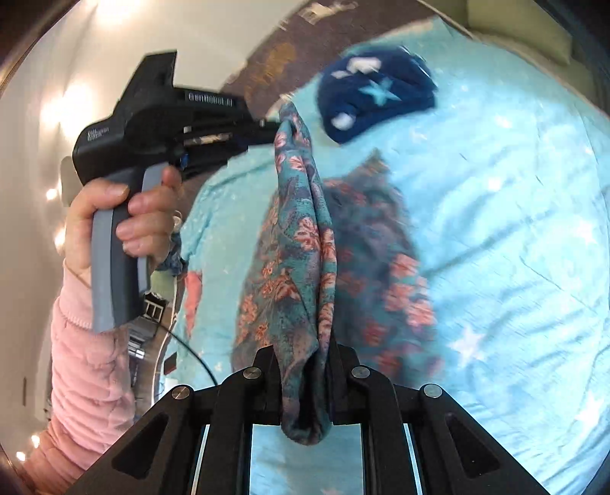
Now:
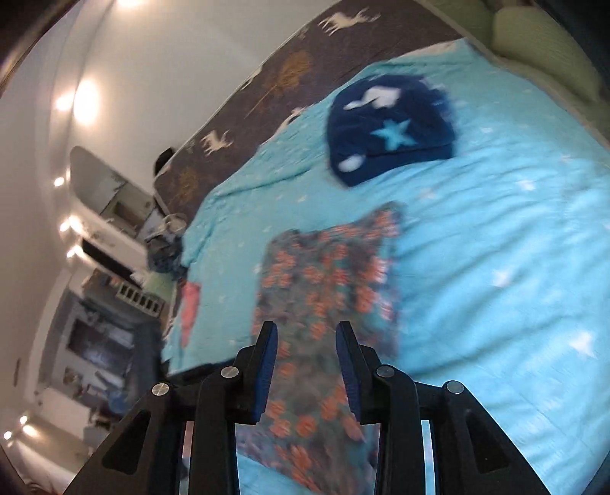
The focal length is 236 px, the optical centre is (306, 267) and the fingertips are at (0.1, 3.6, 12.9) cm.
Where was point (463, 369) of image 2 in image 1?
[479, 255]
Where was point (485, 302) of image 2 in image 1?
[483, 203]
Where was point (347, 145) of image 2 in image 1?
[339, 104]
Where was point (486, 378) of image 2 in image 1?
[502, 262]
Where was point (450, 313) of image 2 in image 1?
[453, 214]
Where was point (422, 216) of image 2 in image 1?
[413, 151]
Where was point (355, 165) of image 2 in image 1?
[348, 122]
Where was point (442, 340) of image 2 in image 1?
[452, 238]
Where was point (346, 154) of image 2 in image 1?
[339, 111]
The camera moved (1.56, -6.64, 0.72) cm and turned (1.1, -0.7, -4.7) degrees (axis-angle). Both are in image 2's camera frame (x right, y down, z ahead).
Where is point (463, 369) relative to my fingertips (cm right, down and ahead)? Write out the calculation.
In image 1: (479, 255)
Lens distortion: too large to triangulate
Depth ≈ 13.0 cm
Right of the camera ≈ 11.3 cm
Down from the camera ≈ 7.3 cm
From the fingertips = (right, down, depth) − fingertips = (11.3, 7.3, 13.0) − (0.1, 3.6, 12.9) = (11.2, 3.7, 0.1) cm
Would the fingertips close on that exact spot? no
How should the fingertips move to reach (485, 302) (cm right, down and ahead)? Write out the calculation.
In image 1: (483, 203)
Lens distortion: too large to triangulate
Depth ≈ 14.3 cm
Right of the camera ≈ 13.9 cm
Down from the camera ≈ 2.7 cm
From the fingertips = (right, down, depth) − fingertips = (13.9, 2.7, 14.3) − (0.1, 3.6, 12.9) = (13.8, -0.9, 1.4) cm
Would the fingertips close on that exact spot? no
